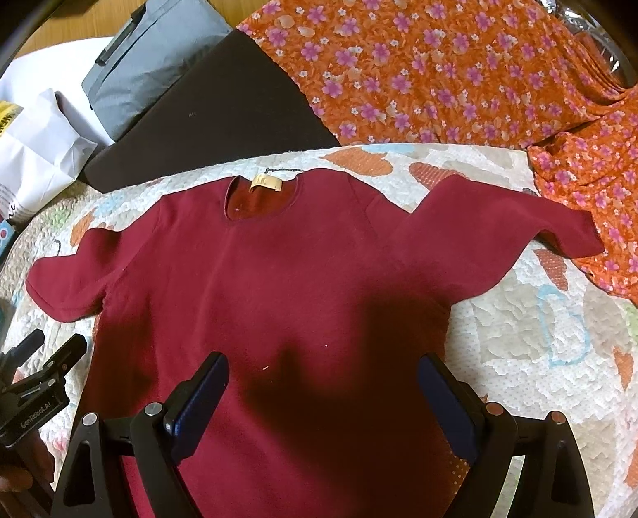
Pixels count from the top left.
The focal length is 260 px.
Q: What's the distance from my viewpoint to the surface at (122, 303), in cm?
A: 22.0
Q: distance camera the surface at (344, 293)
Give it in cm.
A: 19.2
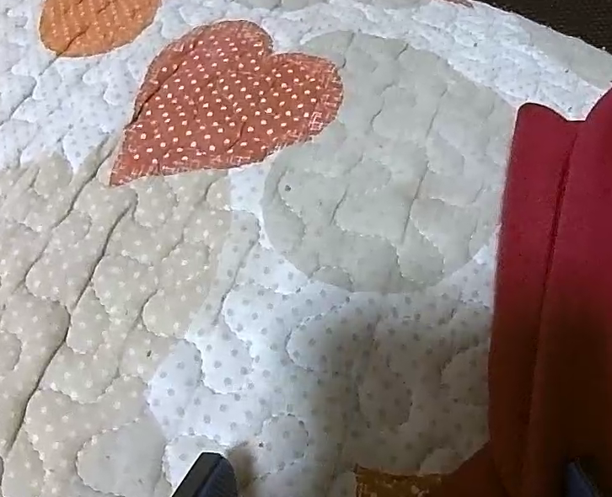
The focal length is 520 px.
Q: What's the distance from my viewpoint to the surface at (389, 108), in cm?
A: 20.1
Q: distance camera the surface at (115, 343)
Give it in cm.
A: 14.1
